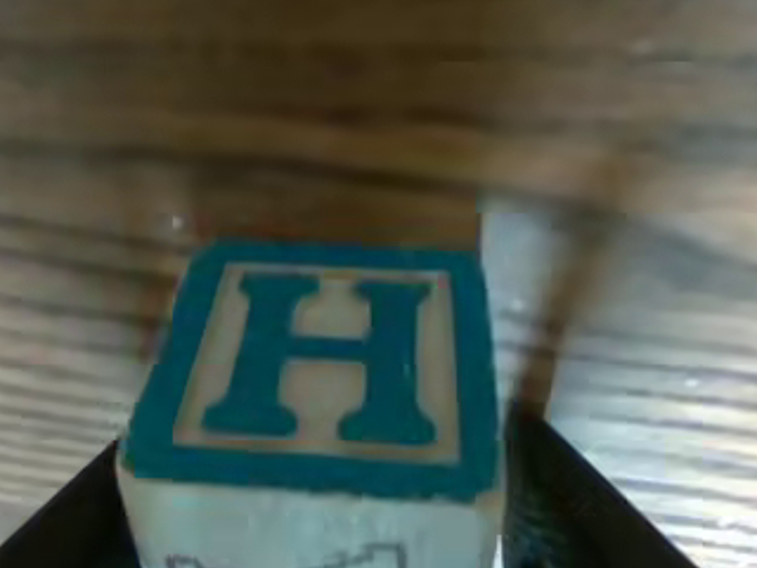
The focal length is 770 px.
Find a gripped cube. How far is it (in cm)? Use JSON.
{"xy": [311, 483], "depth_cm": 5.7}
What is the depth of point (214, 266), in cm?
7.7
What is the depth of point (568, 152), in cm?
7.1
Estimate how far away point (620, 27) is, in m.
0.064
